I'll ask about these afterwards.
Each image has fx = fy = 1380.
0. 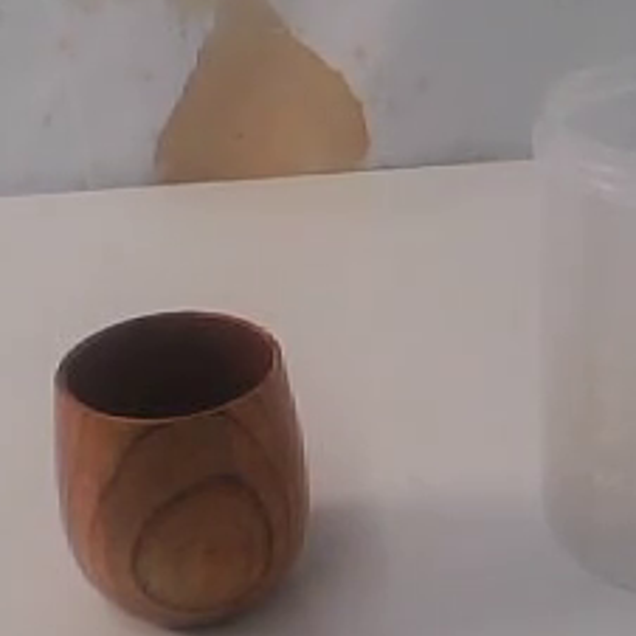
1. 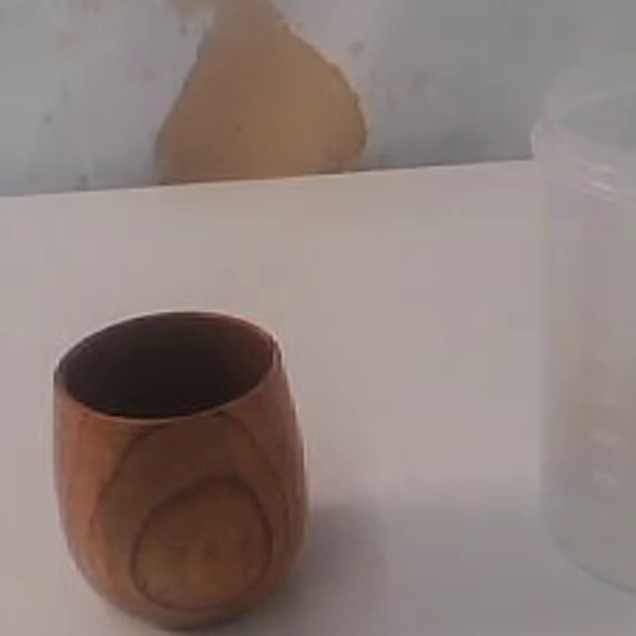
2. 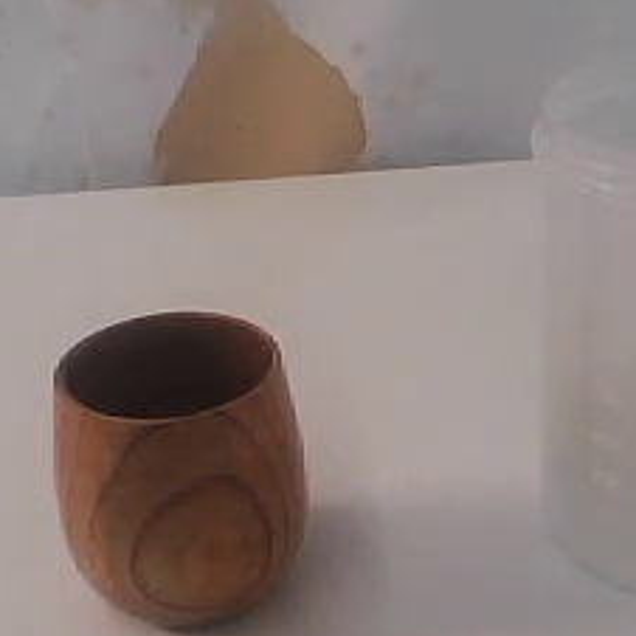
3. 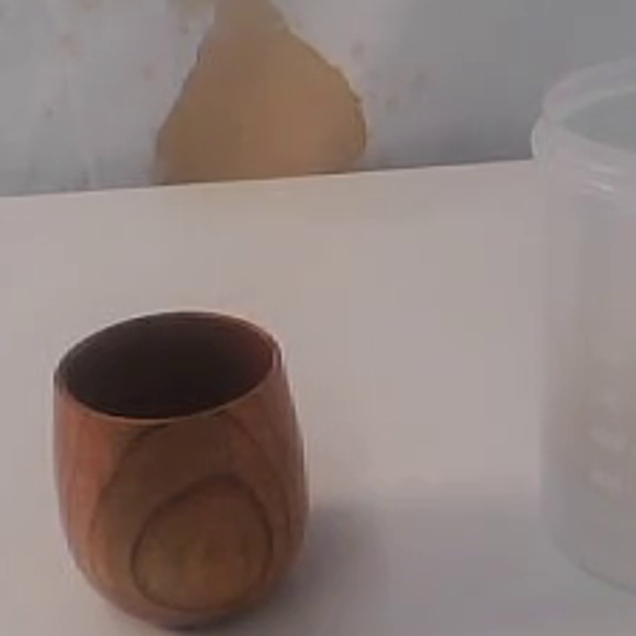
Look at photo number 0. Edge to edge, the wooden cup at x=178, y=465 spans 7.0cm.
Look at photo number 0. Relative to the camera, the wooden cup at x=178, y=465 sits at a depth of 37.3cm.
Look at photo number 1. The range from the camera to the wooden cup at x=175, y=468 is 37.3cm.
